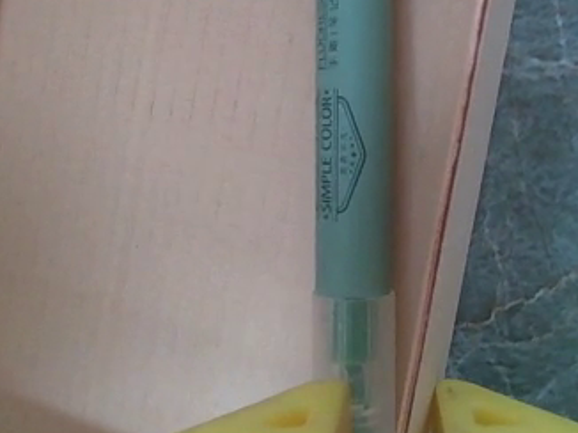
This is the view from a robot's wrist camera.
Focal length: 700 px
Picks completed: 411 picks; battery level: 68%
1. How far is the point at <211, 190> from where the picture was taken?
approximately 0.119 m
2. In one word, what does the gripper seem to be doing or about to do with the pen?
Grasping
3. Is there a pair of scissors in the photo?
No, there are no scissors.
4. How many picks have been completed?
411 picks have been completed.
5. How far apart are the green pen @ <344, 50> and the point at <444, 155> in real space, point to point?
approximately 0.021 m
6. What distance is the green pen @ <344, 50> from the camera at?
approximately 0.098 m
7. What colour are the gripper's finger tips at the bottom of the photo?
Yellow
